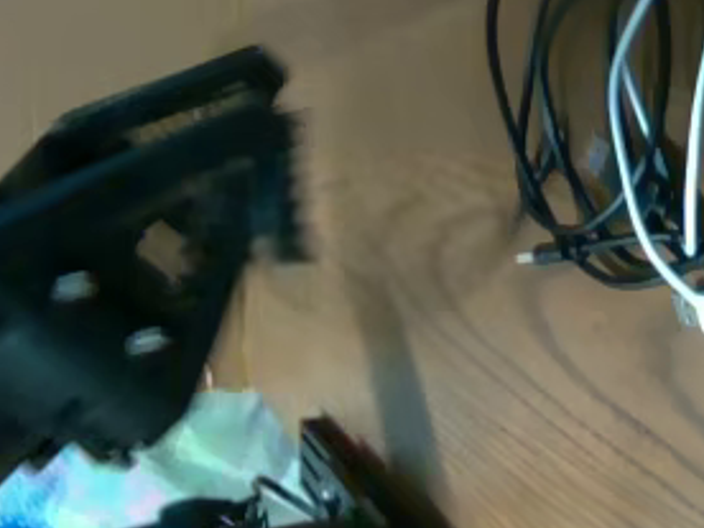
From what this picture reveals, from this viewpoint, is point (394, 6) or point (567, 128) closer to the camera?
point (567, 128)

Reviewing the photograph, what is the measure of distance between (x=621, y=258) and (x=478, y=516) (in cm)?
19.3

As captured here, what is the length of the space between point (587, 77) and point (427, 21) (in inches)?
6.74

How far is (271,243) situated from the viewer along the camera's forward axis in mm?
215

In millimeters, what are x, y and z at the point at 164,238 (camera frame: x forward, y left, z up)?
(213, 44, 6)

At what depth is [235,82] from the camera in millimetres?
288

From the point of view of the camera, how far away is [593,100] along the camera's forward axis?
31.1cm

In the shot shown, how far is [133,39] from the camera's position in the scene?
973 millimetres

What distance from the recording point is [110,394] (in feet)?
0.677

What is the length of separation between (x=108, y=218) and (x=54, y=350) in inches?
1.28

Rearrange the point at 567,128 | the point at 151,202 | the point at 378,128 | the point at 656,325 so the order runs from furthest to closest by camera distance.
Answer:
the point at 378,128, the point at 567,128, the point at 656,325, the point at 151,202

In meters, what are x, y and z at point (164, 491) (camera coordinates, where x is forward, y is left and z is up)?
(1.064, 0.223, -0.278)

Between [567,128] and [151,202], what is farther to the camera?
[567,128]

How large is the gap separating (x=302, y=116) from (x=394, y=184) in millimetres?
236

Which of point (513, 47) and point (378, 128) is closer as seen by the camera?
point (513, 47)

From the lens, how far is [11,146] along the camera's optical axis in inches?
37.57

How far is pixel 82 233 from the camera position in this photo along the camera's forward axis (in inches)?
7.84

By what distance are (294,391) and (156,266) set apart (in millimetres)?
619

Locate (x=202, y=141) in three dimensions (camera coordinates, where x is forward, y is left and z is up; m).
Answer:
(0.206, 0.034, 0.029)

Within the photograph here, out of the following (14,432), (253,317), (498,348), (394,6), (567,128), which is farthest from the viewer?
(253,317)

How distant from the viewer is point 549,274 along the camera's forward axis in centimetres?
35.0

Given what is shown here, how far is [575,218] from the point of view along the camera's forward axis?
0.327 m

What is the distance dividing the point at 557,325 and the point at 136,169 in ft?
0.664
